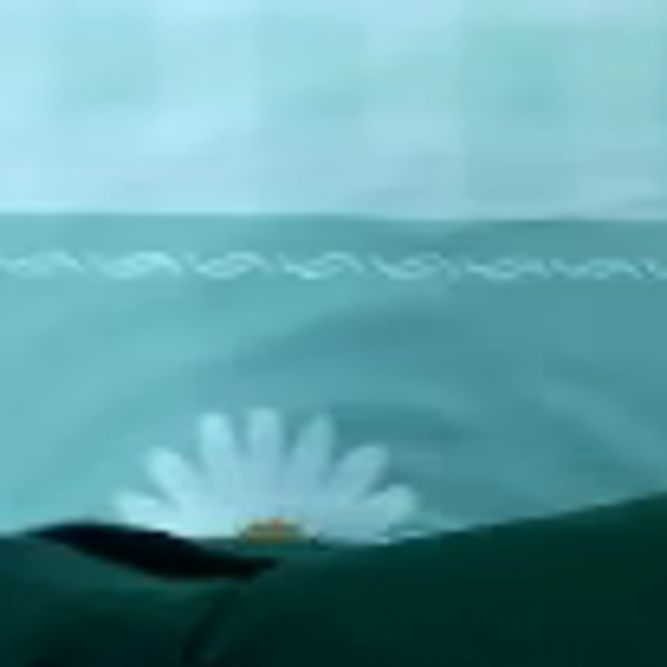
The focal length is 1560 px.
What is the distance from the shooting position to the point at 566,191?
0.592 m

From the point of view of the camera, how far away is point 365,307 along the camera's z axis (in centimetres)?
56.6

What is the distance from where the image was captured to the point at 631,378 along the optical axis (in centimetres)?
58.1

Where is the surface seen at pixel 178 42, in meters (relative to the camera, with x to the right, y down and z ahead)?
(-0.057, -0.106, 0.574)

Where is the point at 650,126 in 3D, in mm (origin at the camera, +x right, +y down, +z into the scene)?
(118, -77, 605)

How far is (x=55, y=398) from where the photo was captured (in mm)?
534

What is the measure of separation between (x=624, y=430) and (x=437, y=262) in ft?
0.300

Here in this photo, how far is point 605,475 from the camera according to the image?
57.1 centimetres

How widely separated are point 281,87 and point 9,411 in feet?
0.511

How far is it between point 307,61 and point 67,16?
3.49 inches

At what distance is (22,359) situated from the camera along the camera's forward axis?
53.5 centimetres

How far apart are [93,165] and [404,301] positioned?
0.399 feet

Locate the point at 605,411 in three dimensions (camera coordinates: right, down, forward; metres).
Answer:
(0.098, 0.029, 0.576)

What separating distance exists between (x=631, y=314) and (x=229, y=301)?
0.488ft

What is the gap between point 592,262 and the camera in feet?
1.930

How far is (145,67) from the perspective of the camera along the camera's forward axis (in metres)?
0.570

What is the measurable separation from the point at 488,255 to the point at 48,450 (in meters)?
0.176

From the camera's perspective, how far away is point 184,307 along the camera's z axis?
1.810 feet
